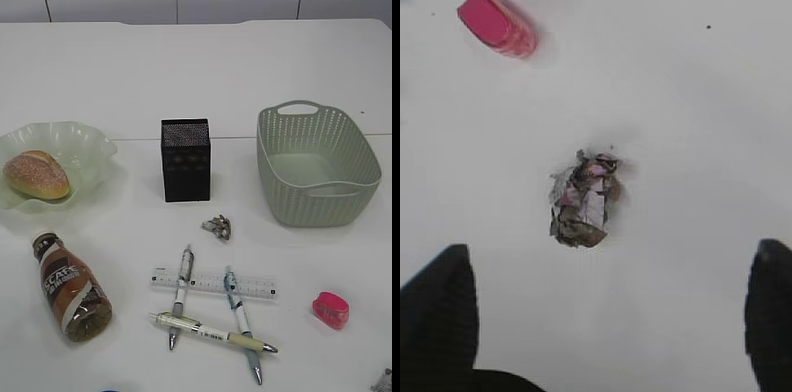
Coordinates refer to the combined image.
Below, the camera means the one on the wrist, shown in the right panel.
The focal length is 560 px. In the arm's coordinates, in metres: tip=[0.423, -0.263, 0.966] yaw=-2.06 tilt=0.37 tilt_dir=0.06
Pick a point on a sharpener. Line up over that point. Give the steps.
Sharpener: pixel (498, 22)
Going straight down, the gripper lands at: (670, 150)
Error right in the picture ~ -0.081 m
Error up in the picture ~ 0.065 m
Picture right, in the arm's axes = (cos(yaw), sin(yaw)) = (cos(-2.06), sin(-2.06)) = (-0.470, -0.883)
Picture up, in the arm's axes = (-sin(yaw), cos(yaw)) = (0.883, -0.470)
Move = error right * picture right + error up * picture up = -0.081 * (-0.470, -0.883) + 0.065 * (0.883, -0.470) = (0.095, 0.041) m
Goal = tip + move = (0.423, -0.263) + (0.095, 0.041) = (0.518, -0.222) m
Distance to move = sqrt(0.095**2 + 0.041**2) = 0.103 m
Lined up to begin with (within 0.02 m)? 0.103 >= 0.02, so no
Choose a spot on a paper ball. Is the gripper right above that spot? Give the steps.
Paper ball: pixel (582, 199)
Going straight down, the gripper lands at: (670, 150)
Error right in the picture ~ -0.042 m
Error up in the picture ~ -0.023 m
Picture right, in the arm's axes = (cos(yaw), sin(yaw)) = (cos(-2.06), sin(-2.06)) = (-0.470, -0.883)
Picture up, in the arm's axes = (-sin(yaw), cos(yaw)) = (0.883, -0.470)
Move = error right * picture right + error up * picture up = -0.042 * (-0.470, -0.883) + (-0.023) * (0.883, -0.470) = (-0.001, 0.048) m
Goal = tip + move = (0.423, -0.263) + (-0.001, 0.048) = (0.422, -0.215) m
Distance to move = sqrt((-0.001)**2 + 0.048**2) = 0.048 m
Lined up (within 0.02 m)? 0.048 >= 0.02, so no
